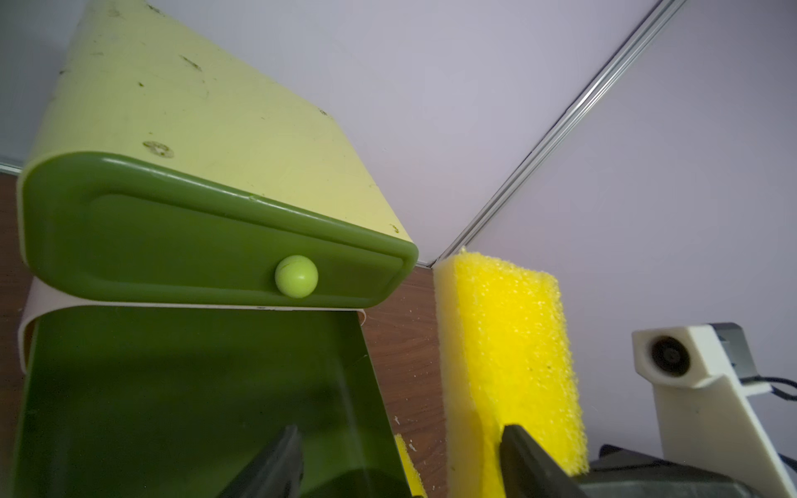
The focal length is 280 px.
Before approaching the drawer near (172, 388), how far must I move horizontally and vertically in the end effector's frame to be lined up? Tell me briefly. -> Shift 18.8 cm to the left and 10.3 cm down.
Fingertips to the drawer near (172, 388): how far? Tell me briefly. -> Distance is 23.7 cm.
